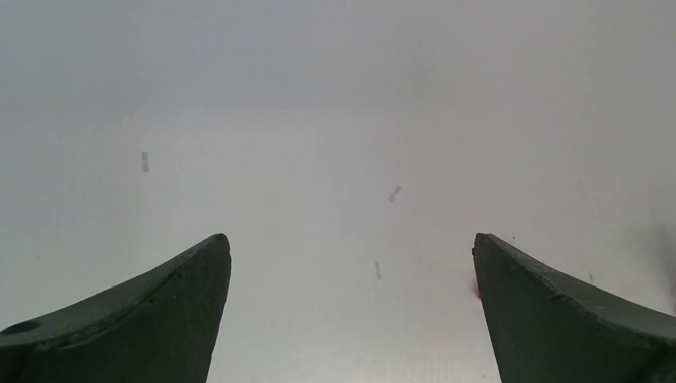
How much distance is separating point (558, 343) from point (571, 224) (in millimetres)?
259

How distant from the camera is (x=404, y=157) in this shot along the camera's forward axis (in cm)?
29.9

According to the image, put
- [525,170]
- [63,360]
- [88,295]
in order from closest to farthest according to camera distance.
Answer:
1. [63,360]
2. [88,295]
3. [525,170]

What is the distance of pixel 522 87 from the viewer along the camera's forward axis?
308 mm

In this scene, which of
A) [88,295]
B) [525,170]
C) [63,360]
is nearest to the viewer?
[63,360]

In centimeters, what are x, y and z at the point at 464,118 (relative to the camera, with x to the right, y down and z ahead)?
(9.0, -5.2, 30.3)

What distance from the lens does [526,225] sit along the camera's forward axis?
0.307m

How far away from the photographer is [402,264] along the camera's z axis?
0.298 metres

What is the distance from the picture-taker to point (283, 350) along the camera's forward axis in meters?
0.289

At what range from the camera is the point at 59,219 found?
277 millimetres

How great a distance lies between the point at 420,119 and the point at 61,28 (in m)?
0.237

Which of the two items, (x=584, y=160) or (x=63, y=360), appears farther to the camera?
(x=584, y=160)

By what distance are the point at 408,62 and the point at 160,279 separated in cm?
24.3

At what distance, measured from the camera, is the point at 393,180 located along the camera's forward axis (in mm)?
298

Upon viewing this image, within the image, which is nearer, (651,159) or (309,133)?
(309,133)

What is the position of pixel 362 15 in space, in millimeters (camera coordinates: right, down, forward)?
(17, -120, 297)

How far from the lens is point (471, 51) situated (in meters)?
0.304

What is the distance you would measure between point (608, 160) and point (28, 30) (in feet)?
1.322

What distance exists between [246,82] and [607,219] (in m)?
0.278

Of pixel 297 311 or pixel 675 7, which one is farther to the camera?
pixel 675 7

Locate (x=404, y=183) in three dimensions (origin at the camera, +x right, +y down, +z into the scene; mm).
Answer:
(46, -5, 298)

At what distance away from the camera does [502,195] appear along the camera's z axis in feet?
1.002

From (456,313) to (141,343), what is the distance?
25.2 centimetres
